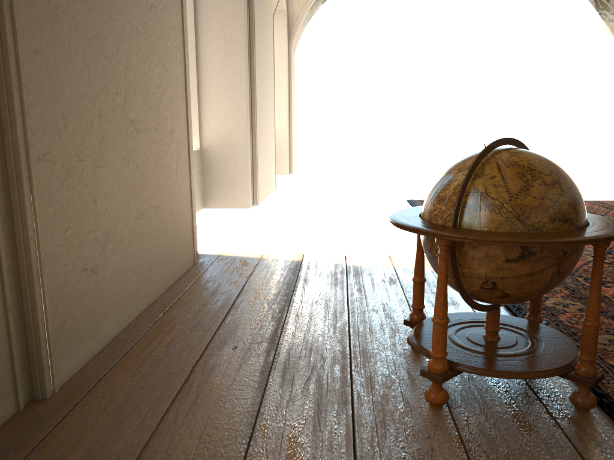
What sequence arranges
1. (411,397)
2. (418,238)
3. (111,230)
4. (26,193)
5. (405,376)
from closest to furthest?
(26,193) < (411,397) < (405,376) < (418,238) < (111,230)

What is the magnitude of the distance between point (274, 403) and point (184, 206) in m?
3.18

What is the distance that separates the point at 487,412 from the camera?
2843 mm

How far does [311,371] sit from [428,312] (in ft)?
4.81

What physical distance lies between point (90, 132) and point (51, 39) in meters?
0.65

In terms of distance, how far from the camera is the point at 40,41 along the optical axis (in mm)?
2913

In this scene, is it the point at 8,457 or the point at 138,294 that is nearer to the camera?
the point at 8,457

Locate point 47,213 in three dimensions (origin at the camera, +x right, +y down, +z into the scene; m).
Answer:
(-1.46, -0.15, 2.99)

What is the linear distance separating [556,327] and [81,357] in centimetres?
337

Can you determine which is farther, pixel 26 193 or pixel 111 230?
pixel 111 230

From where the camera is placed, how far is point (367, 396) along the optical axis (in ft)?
9.93

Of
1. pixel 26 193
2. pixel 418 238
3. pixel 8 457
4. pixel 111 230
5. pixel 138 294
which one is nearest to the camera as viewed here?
pixel 8 457

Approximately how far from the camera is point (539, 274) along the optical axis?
2.74 metres

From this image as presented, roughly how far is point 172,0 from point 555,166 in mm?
4044

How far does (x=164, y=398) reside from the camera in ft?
9.86

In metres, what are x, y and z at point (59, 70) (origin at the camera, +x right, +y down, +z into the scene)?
(-1.45, -1.00, 3.12)

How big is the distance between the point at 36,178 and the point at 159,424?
1.47 metres

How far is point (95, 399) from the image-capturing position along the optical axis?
9.85ft

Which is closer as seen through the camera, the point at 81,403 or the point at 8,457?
the point at 8,457

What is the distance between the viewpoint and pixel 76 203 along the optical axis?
131 inches

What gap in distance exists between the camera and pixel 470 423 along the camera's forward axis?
2744 mm

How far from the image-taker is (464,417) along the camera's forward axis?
280cm

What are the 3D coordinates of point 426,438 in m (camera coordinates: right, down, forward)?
(0.59, 0.98, 2.62)
